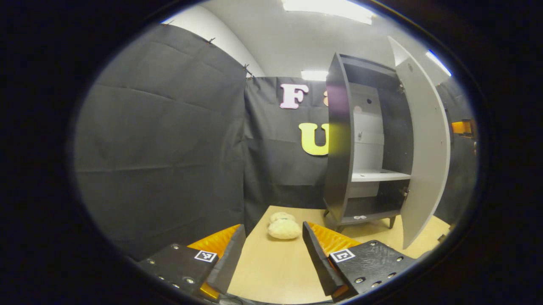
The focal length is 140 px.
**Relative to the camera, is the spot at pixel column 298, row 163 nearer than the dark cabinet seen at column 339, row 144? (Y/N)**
N

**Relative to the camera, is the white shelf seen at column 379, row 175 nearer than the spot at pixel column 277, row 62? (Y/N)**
Y

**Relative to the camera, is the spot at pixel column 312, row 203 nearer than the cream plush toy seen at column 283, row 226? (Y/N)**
N

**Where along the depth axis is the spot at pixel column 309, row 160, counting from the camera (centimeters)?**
108.9 cm

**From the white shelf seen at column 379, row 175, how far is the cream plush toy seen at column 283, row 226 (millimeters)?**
488 mm

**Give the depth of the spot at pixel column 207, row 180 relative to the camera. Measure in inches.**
29.9 in

